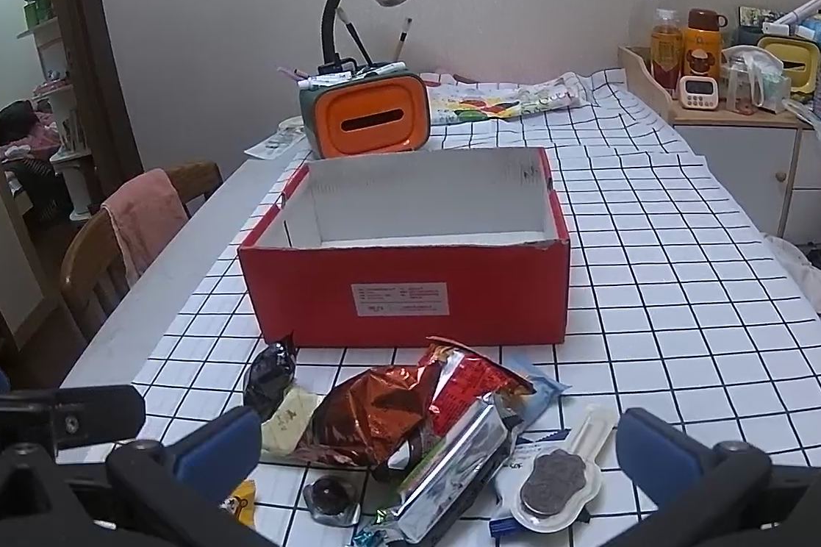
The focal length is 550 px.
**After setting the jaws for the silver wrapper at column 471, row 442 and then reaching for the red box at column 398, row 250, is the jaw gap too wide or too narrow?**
too narrow

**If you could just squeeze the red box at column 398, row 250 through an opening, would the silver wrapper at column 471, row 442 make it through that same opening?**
yes

